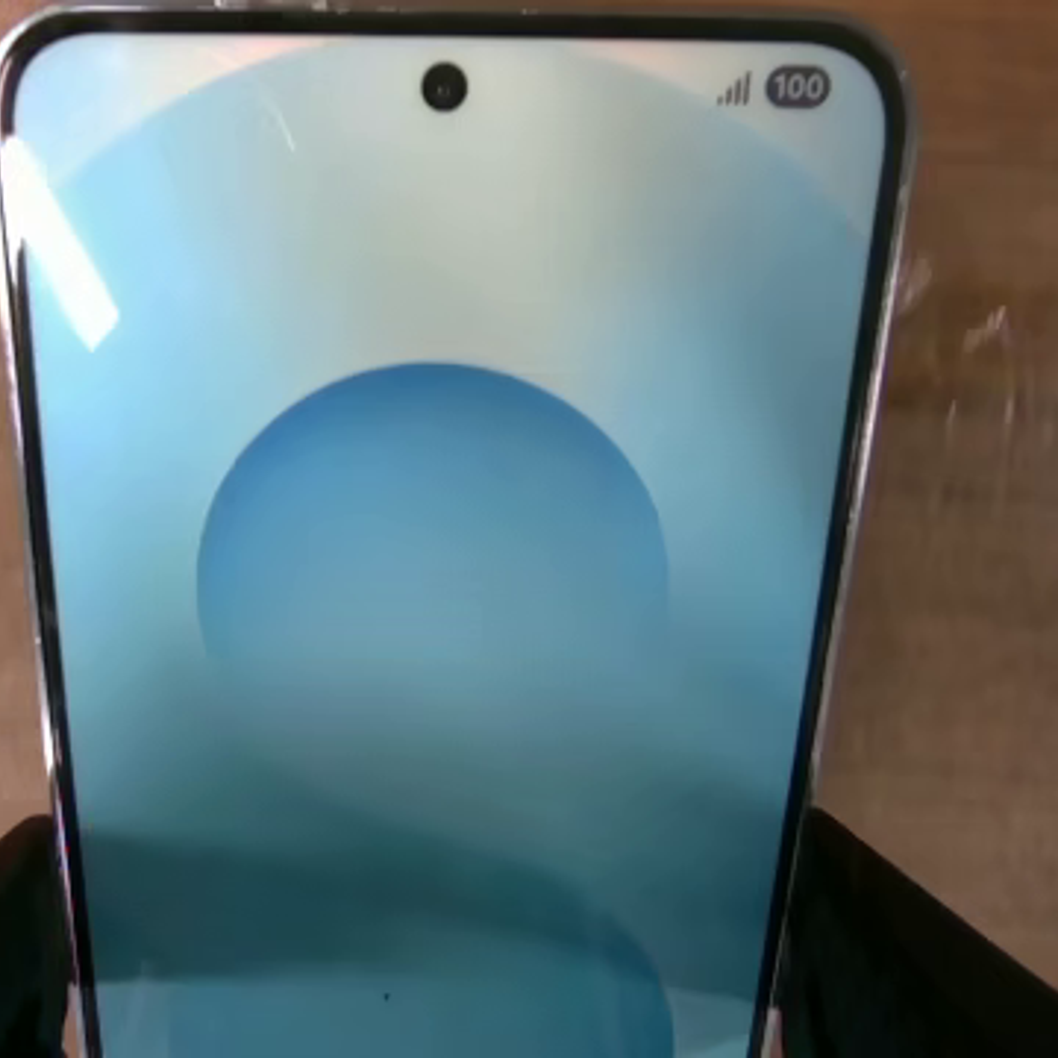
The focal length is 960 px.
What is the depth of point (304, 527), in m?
0.079
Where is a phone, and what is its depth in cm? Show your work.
Pixel: (445, 265)
Endpoints: (30, 533), (850, 533)
Span in pixels = 850 - 30 = 820 px
True span ≈ 6.8 cm
Distance = focal length · true span / span in pixels = 960 · 6.8 / 820 = 8.0 cm
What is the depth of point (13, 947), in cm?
7.8
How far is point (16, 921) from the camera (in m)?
0.079
